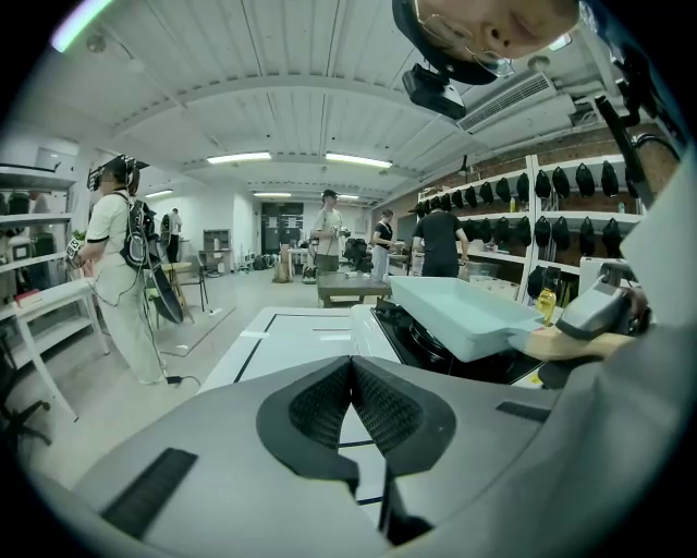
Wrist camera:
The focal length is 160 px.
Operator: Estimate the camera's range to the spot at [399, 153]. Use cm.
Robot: 297.6 centimeters
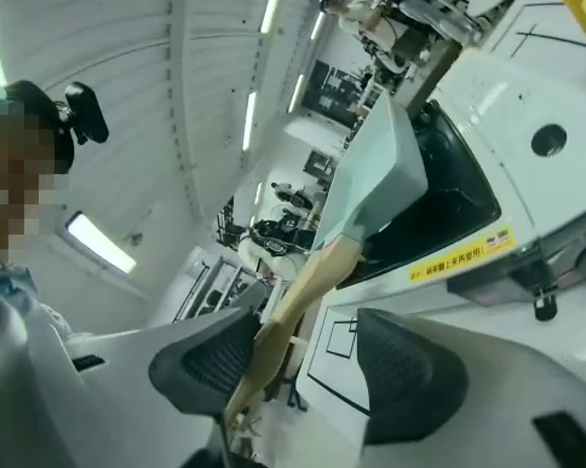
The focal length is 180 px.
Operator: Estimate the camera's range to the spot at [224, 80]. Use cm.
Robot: 239.6 centimeters
